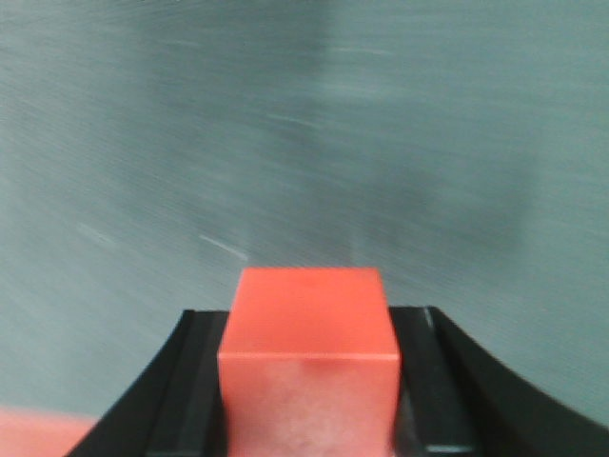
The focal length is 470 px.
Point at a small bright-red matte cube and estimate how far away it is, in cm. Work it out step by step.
Position in the image: (309, 352)
Opposite edges: (219, 362), (399, 362)
Size in pixels = 399 - 219 = 180 px
Physical size ≈ 3.3 cm
Depth = focal length * physical size / size in pixels = 470 * 3.3 / 180 = 8.6 cm
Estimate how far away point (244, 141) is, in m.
0.137
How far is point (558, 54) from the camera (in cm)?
12.8
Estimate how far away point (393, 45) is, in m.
0.129
